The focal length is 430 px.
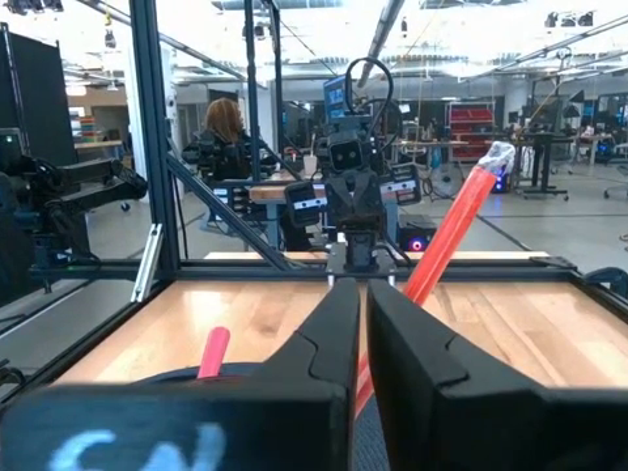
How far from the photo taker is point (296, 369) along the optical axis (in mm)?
62

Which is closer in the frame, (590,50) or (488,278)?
(488,278)

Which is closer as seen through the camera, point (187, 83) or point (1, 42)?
point (1, 42)

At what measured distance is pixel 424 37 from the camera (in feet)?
13.910

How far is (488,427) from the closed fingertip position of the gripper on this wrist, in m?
0.063

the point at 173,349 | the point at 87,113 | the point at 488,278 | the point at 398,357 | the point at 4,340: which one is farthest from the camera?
the point at 87,113

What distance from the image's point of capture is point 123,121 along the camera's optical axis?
14.125 ft

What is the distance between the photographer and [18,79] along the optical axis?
8.166ft

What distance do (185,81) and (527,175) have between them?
12.328 feet

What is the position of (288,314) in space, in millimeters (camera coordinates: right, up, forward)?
(-40, -126, 674)

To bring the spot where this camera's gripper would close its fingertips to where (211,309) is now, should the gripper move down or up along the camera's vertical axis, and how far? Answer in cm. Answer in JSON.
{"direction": "down", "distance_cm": 10.3}

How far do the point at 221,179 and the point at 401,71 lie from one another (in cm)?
259.4

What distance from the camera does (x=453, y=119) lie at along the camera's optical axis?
439.3 cm

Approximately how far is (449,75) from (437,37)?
39.4 cm

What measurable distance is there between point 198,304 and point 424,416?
687 millimetres

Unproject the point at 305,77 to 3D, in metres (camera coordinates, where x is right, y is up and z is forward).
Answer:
(-0.084, 1.602, 4.289)

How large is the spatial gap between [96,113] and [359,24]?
2760mm

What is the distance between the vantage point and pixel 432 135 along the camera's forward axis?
14.238ft

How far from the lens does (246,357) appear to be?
556mm

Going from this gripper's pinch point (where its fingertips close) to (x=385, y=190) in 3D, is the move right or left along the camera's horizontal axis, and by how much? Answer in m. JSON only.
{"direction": "right", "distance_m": 0.090}

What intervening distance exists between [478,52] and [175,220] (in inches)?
173.65

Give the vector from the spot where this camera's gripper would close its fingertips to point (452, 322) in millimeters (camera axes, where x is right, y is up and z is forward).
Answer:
(188, -108, 499)

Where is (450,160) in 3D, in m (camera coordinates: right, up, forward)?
(1.460, 0.803, 4.473)

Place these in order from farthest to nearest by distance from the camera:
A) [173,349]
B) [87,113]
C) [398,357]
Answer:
[87,113]
[173,349]
[398,357]

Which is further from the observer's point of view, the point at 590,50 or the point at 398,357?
the point at 590,50

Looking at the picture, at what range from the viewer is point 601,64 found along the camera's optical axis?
435.2 cm

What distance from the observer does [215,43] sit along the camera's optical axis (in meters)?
4.131
